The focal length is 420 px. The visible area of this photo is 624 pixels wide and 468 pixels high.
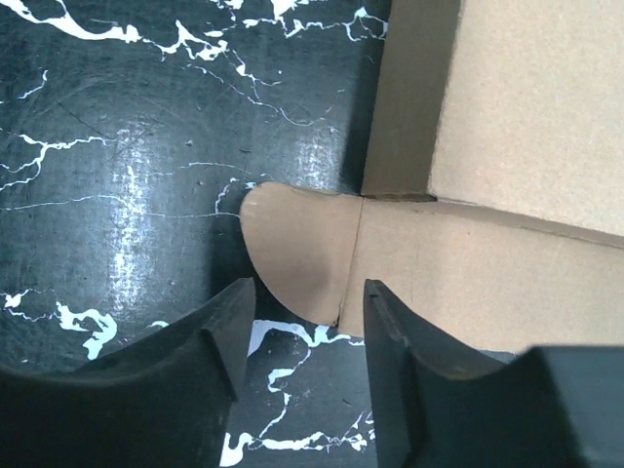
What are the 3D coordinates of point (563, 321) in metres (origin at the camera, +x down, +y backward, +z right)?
(0.042, -0.199, 0.122)

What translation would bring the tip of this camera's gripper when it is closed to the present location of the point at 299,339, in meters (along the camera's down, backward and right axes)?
(0.026, -0.030, -0.003)

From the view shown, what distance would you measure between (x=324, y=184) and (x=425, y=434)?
0.409 feet

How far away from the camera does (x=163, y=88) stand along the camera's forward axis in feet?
0.53

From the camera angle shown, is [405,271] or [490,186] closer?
[490,186]

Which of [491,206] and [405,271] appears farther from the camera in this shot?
[405,271]

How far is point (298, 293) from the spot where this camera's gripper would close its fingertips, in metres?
0.03

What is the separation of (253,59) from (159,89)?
37mm

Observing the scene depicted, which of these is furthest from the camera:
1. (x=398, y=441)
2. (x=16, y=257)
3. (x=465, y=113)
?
(x=16, y=257)

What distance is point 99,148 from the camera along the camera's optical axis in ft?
0.52

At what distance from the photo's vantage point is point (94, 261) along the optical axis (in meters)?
0.16

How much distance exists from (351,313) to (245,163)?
7.6cm

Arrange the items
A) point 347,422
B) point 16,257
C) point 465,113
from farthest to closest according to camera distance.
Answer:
point 347,422 → point 16,257 → point 465,113

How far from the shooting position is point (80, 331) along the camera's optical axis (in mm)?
164

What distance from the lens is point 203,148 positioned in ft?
0.54

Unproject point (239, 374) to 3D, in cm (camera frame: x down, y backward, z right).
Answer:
(4.1, -12.3, -2.1)

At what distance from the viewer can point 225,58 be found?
0.16 m

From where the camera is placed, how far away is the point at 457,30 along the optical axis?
0.11 meters

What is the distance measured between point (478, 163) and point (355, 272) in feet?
0.25

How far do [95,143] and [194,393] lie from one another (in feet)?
0.38

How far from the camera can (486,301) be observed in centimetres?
19.0

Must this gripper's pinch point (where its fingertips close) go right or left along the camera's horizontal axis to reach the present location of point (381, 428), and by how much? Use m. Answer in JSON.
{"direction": "right", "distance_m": 0.019}

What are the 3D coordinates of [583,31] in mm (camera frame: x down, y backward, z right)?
(-59, -119, 79)

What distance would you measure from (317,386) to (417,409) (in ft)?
0.41

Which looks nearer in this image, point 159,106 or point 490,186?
point 490,186

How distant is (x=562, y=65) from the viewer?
11.9cm

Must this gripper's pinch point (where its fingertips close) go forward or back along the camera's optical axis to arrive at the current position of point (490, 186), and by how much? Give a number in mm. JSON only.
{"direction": "back", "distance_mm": 31}
